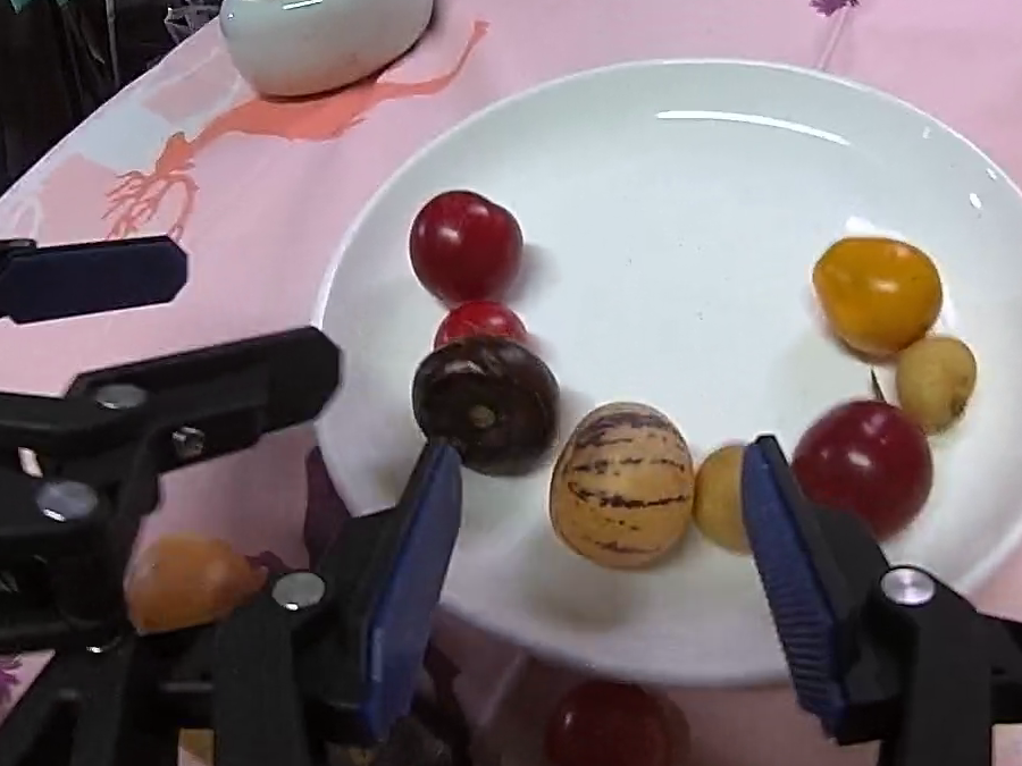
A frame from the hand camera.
Q: To get to the striped tan fruit seen at (622, 482), does the white plate seen at (679, 196) need to travel up or down in the frame?
A: down
Q: Compared with the striped tan fruit seen at (622, 482), is the white plate seen at (679, 196) farther from the camera or closer to it?
A: farther
Q: Is the striped tan fruit seen at (622, 482) too wide for gripper fingers that max out at 8 centimetres? Answer yes or no.
A: No
